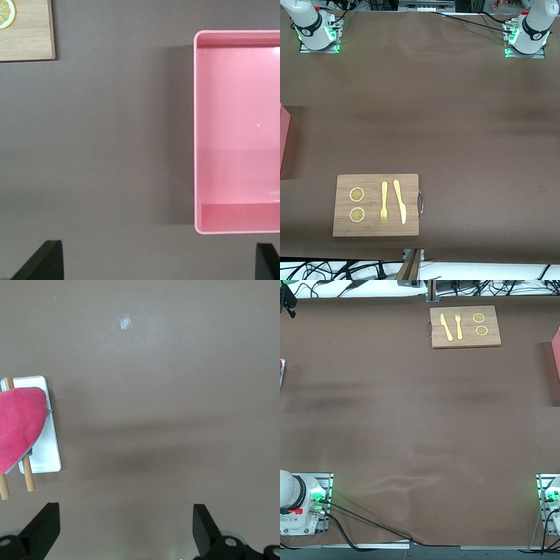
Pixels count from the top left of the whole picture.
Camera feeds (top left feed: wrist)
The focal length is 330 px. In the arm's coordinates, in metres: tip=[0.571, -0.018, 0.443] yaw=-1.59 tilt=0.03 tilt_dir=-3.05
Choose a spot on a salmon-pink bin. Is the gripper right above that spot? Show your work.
Salmon-pink bin: at (203, 138)
Where the gripper would land: (175, 128)
Offset right in the image ~ 0.052 m
Offset up in the image ~ -0.020 m
Image right, in the arm's axes = (cos(yaw), sin(yaw)) = (cos(-1.59), sin(-1.59)) = (-0.019, -1.000)
Image up, in the arm's axes = (-sin(yaw), cos(yaw)) = (1.000, -0.019)
Move = offset right * image right + offset up * image up = 0.052 * (-0.019, -1.000) + (-0.020) * (1.000, -0.019) = (-0.021, -0.052) m
New position = tip + move = (0.571, -0.018) + (-0.021, -0.052) = (0.550, -0.070) m
Distance to move = sqrt((-0.021)**2 + (-0.052)**2) = 0.056 m
Lined up (within 0.02 m)? 0.056 >= 0.02, so no
